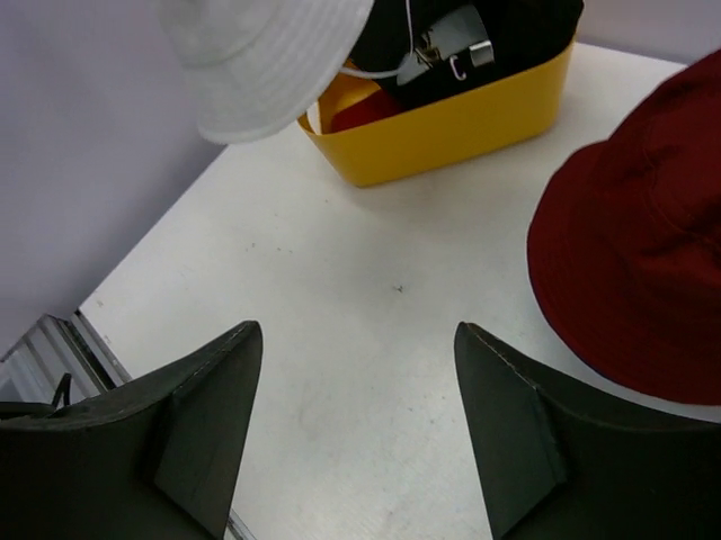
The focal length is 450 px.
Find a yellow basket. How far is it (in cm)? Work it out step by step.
Position in the image: (512, 109)
Edge pixels: (324, 154), (562, 91)
Apparent span = √((562 - 324)² + (154 - 91)²) = 246 px
True span ≈ 26.6 cm
Distance = focal length · true span / apparent span = 450 · 26.6 / 246 = 48.7 cm
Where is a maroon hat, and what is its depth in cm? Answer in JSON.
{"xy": [624, 235], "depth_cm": 24.9}
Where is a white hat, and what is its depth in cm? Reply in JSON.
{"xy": [259, 59], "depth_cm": 25.4}
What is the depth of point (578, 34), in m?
0.574
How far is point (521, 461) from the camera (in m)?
0.087
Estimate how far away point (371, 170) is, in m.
0.534
